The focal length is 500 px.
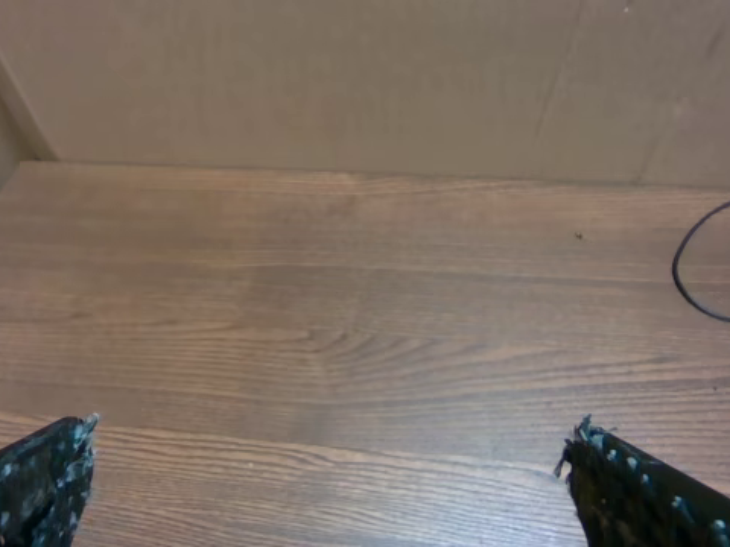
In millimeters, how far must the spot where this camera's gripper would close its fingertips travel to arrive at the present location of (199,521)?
389

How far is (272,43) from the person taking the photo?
0.554m

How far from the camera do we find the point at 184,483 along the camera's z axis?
0.431 meters

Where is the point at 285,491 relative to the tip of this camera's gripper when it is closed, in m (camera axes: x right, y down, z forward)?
(-0.064, 0.158, 0.334)

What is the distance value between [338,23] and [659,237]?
45.3cm

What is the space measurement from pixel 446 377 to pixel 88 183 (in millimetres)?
556

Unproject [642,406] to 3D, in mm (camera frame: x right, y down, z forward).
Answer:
(263, 126, 480)

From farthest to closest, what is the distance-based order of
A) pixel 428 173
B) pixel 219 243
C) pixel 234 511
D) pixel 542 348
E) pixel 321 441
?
pixel 428 173, pixel 219 243, pixel 542 348, pixel 321 441, pixel 234 511

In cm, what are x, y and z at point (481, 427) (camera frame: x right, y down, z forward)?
(10.8, 14.4, 46.7)

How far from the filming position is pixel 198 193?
662mm

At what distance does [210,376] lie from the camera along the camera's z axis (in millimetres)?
496

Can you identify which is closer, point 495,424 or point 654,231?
point 495,424

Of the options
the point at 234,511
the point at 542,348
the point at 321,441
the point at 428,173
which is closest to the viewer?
the point at 234,511

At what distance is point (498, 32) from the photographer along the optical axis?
1.737 feet

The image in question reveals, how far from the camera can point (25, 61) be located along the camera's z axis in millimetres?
593

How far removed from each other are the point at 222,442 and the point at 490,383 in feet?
0.868

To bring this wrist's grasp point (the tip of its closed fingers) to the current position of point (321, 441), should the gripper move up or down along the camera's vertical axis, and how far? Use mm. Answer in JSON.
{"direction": "down", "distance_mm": 122}

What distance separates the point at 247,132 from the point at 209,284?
0.719 ft

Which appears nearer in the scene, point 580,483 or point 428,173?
point 580,483

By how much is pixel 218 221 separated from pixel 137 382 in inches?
9.07

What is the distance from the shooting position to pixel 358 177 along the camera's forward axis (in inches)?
26.76

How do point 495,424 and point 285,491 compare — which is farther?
point 495,424

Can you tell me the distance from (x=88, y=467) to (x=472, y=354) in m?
0.454

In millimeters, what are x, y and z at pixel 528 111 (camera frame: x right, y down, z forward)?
(194, -193, 598)

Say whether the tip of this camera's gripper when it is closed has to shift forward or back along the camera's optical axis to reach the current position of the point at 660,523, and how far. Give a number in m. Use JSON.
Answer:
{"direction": "back", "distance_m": 0.021}

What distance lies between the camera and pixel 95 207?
0.646m

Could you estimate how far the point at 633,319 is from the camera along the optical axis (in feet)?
1.772
